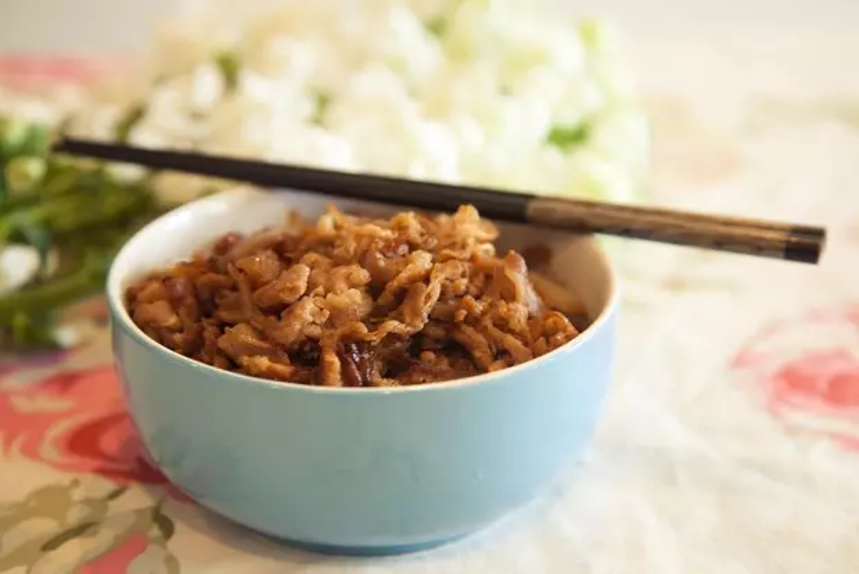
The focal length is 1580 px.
the wooden chopstick at (x=486, y=200) end-to-end length ... 0.22 m
the light blue ceramic bowl at (x=358, y=431) breadth ... 0.11 m
deeper of the wooden chopstick at (x=486, y=200) and the light blue ceramic bowl at (x=358, y=431) ... The wooden chopstick
the bowl rim at (x=226, y=376) long side ... 0.13 m
estimated depth of the bowl rim at (x=226, y=376) ... 0.37 m
